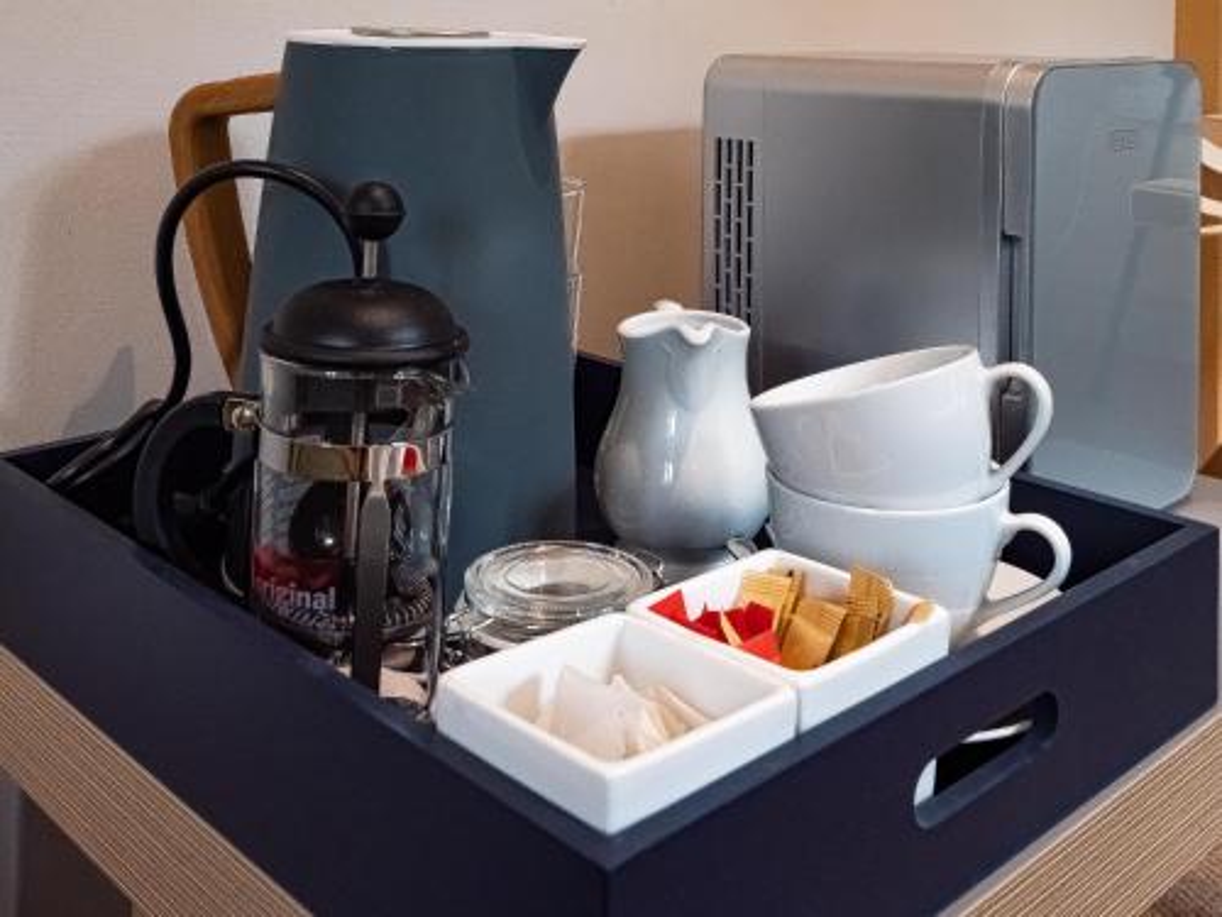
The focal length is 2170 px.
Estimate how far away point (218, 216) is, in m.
0.959
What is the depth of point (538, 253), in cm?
88.7
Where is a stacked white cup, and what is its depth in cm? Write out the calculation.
Pixel: (905, 475)
Edge pixels: (761, 394), (1069, 566)
Apparent span = sqrt((1069 - 761)**2 + (566 - 394)**2) = 353 px
Real span ~ 13.3 cm
Depth = focal length * real span / apparent span = 2170 * 13.3 / 353 = 81.8 cm
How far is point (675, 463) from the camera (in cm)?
90.2
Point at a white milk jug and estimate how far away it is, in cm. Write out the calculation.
Pixel: (683, 436)
Edge pixels: (680, 551), (683, 309)
Apparent span = sqrt((683 - 680)**2 + (551 - 309)**2) = 242 px
Real span ~ 10.1 cm
Depth = focal length * real span / apparent span = 2170 * 10.1 / 242 = 90.6 cm
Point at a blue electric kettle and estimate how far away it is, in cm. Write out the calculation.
Pixel: (446, 240)
Edge pixels: (377, 30), (538, 534)
Apparent span = sqrt((538 - 377)**2 + (534 - 30)**2) = 529 px
Real span ~ 21.2 cm
Depth = focal length * real span / apparent span = 2170 * 21.2 / 529 = 87.0 cm
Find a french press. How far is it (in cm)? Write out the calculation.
Pixel: (309, 446)
Edge pixels: (299, 172), (318, 651)
Apparent span = sqrt((318 - 299)**2 + (651 - 172)**2) = 479 px
Real span ~ 17.7 cm
Depth = focal length * real span / apparent span = 2170 * 17.7 / 479 = 80.2 cm
